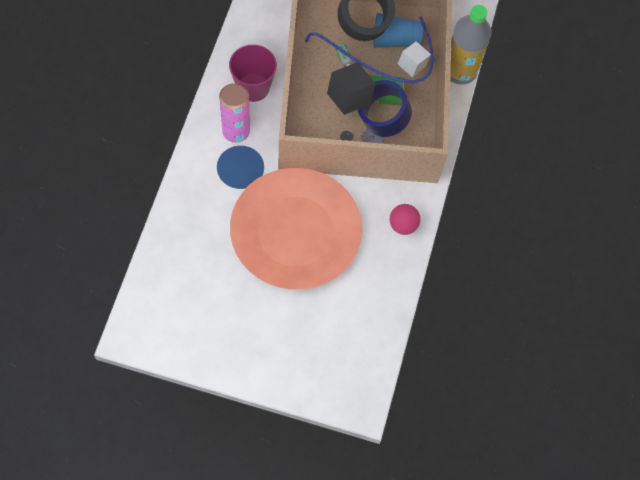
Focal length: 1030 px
(1) Please report the distance between the lens and the cup located at (399, 32).
1) 8.16 m
2) 16.61 m
3) 4.01 m
4) 1.97 m
Solution: 4
(2) Please tell me the depth of the spot at (435, 125) as seen from the camera.
1) 1.95 m
2) 3.84 m
Solution: 1
(3) If I'm looking through this camera, how far away is the block located at (414, 59)?
1) 1.89 m
2) 1.31 m
3) 3.94 m
4) 2.73 m
Solution: 1
(4) the depth at the plate located at (296, 228)?
1) 1.87 m
2) 3.73 m
Solution: 1
(5) Quick one: depth of the spot at (292, 254)?
1) 1.18 m
2) 1.85 m
Solution: 2
(6) What's the spatial distance between the spot at (470, 145) and the plate located at (296, 228)?
1) 0.76 m
2) 0.50 m
3) 1.14 m
4) 0.34 m
Solution: 3
(7) Compare the depth of the spot at (375, 61) and the spot at (32, 298); which is closer to the camera?
1) the spot at (32, 298)
2) the spot at (375, 61)
Solution: 2
(8) Say which is more distant from the camera: the spot at (470, 145) or the spot at (339, 131).
1) the spot at (470, 145)
2) the spot at (339, 131)
Solution: 1
